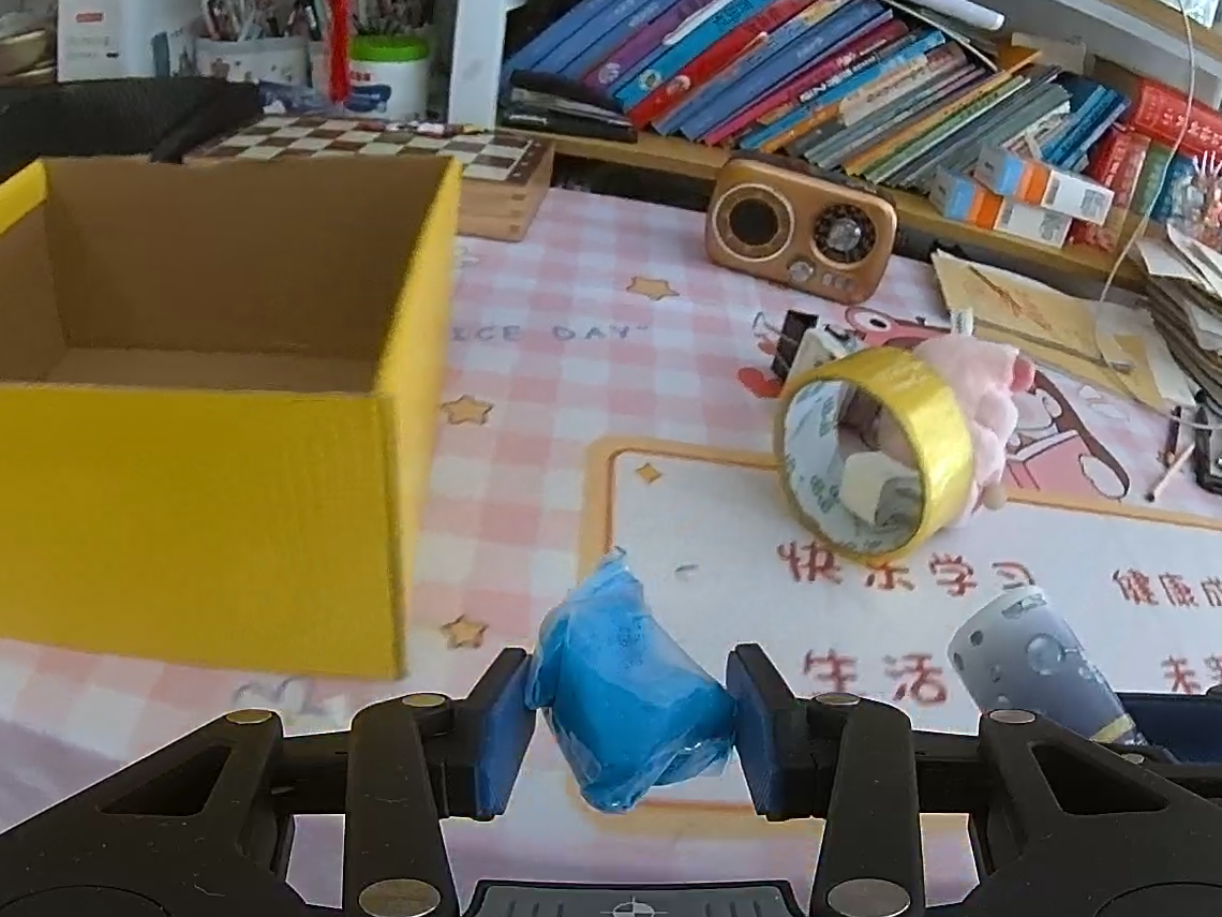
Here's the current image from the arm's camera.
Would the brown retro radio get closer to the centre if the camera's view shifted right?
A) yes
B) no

A)

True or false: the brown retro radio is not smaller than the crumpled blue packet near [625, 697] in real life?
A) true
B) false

A)

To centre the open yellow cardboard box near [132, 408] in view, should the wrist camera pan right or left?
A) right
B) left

B)

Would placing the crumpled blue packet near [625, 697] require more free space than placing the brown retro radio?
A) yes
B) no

B)

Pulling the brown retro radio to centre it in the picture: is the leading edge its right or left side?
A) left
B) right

A)

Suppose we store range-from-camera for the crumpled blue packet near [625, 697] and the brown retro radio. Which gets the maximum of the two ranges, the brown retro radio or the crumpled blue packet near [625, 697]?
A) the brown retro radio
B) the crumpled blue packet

A)

